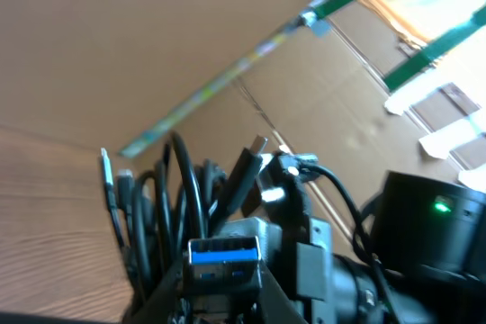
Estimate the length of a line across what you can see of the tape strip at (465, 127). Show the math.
True size ~ 5.5 cm
Edge pixels: (462, 119), (472, 140)
Apparent size = sqrt((472 - 462)**2 + (140 - 119)**2) = 23 px
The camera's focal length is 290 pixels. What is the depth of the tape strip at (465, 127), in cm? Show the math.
Depth = focal length * true size / apparent size = 290 * 5.5 / 23 = 69.3 cm
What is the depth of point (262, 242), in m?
0.17
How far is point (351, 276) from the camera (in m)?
0.18
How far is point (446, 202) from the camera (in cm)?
17.6
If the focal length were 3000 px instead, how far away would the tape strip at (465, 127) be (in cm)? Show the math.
Depth = focal length * true size / apparent size = 3000 * 5.5 / 23 = 717.4 cm
